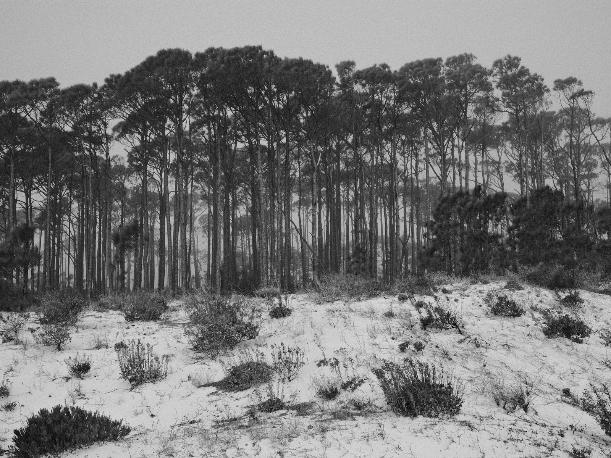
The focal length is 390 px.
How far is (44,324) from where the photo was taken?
8554 mm

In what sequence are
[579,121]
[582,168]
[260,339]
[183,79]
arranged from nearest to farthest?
[260,339] → [183,79] → [579,121] → [582,168]

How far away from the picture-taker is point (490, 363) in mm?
5800

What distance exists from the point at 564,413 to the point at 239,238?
47.6 metres

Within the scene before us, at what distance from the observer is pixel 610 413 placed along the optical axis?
156 inches

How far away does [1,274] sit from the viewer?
11310 mm

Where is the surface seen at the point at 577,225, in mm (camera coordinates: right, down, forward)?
(8962, -120, 12816)

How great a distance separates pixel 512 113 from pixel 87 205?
25402mm

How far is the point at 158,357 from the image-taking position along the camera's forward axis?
21.8ft

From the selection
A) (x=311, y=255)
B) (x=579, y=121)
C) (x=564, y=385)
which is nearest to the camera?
(x=564, y=385)

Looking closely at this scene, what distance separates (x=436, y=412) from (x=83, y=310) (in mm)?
9627

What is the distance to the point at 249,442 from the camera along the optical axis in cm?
411

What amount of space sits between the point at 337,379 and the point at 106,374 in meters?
3.80

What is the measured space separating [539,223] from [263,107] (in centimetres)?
1230

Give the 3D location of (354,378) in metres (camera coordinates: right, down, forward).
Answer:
(0.70, 2.11, 5.46)

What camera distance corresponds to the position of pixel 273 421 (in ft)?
15.2

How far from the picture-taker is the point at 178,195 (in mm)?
17827

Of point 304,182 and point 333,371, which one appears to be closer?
point 333,371

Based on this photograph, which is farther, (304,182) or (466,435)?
(304,182)

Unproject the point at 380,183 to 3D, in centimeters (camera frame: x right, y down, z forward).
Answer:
(582, -355, 3014)

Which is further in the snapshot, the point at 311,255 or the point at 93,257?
the point at 311,255

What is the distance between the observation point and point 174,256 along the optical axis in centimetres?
2058

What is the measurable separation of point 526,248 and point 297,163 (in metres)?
17.0
